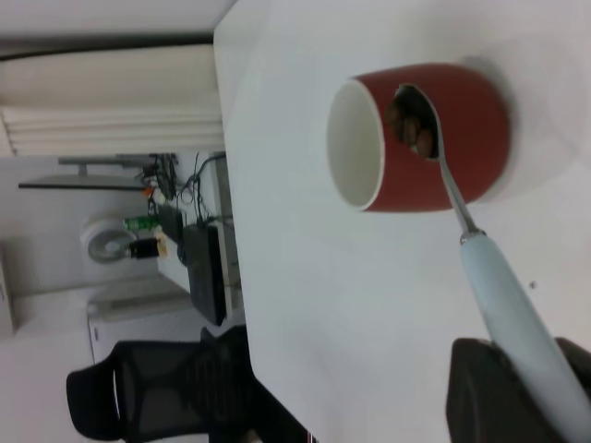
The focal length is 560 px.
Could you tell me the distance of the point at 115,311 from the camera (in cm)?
303.9

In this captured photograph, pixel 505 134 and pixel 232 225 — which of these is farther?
pixel 232 225

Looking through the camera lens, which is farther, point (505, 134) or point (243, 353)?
point (243, 353)

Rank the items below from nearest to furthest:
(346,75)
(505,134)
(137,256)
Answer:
1. (505,134)
2. (346,75)
3. (137,256)

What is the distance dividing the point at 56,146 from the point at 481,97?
0.788 metres

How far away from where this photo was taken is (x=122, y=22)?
863 mm

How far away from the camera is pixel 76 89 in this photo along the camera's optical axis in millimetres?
888

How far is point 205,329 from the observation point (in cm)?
240.7

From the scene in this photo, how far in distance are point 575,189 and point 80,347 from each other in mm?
3108

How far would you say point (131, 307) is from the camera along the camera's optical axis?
3.089 meters

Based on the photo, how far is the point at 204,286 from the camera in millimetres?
1523

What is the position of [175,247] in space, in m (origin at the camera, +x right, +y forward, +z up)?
(-0.441, 2.153, -0.079)

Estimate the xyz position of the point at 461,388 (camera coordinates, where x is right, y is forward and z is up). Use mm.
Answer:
(33, 111, -32)

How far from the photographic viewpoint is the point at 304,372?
734 millimetres

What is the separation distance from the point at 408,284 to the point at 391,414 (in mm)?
141

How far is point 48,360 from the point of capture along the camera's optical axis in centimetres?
300.4

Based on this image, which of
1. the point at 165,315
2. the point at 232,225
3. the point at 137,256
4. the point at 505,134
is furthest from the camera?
the point at 165,315

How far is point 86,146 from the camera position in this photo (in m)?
0.943

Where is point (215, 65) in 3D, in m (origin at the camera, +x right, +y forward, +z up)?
(-0.126, 0.945, 0.271)

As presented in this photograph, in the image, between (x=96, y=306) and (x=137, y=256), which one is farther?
(x=96, y=306)

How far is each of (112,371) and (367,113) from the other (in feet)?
7.303

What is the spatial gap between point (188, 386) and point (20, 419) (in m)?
1.257

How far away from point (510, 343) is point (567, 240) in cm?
22.6
